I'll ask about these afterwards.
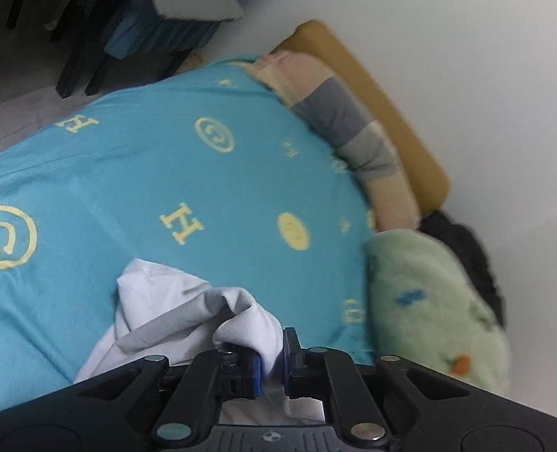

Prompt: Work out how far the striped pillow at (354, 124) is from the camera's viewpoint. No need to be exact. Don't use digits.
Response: Thirty-three inches

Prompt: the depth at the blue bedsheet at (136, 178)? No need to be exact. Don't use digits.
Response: Fourteen inches

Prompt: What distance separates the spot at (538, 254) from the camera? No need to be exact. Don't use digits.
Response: Forty-one inches

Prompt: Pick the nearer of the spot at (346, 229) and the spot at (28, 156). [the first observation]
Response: The spot at (28, 156)

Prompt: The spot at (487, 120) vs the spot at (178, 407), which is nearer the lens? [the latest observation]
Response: The spot at (178, 407)

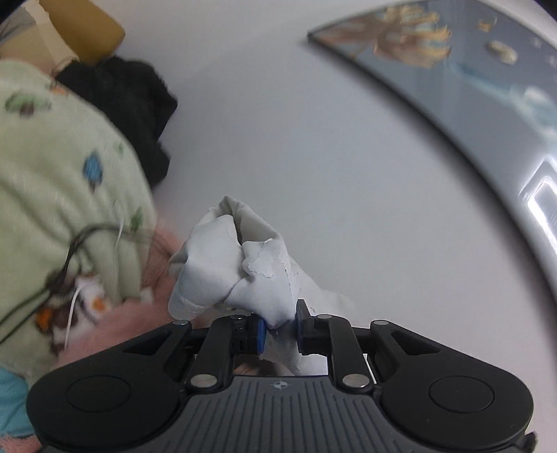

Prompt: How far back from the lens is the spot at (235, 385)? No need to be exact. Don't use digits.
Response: Two inches

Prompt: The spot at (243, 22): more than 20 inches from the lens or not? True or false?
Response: True

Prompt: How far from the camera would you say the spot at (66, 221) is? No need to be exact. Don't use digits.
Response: Nine inches

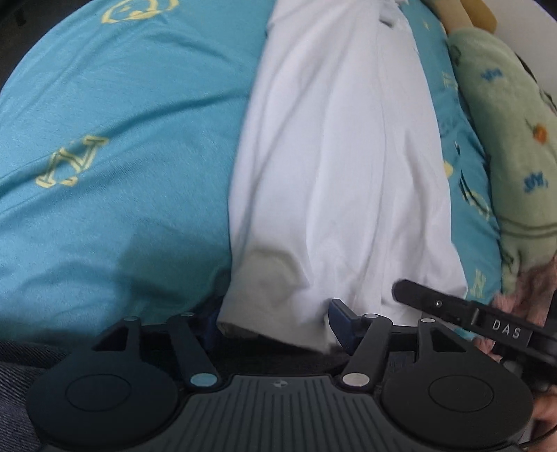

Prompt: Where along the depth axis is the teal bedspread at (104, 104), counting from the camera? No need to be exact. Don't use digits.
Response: Five inches

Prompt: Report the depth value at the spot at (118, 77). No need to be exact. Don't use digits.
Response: Five inches

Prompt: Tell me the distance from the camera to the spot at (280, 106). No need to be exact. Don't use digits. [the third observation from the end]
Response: Thirty inches

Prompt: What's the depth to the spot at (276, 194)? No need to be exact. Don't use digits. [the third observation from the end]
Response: Twenty-two inches

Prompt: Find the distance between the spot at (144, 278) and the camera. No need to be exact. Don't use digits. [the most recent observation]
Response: Six inches

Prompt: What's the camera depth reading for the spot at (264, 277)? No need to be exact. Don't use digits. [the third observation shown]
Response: Six inches

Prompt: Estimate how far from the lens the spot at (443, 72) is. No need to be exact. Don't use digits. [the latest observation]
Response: Fifteen inches

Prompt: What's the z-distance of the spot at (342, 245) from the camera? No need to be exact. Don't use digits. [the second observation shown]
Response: Sixteen inches

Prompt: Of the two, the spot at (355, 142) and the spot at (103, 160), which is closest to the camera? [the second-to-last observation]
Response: The spot at (103, 160)

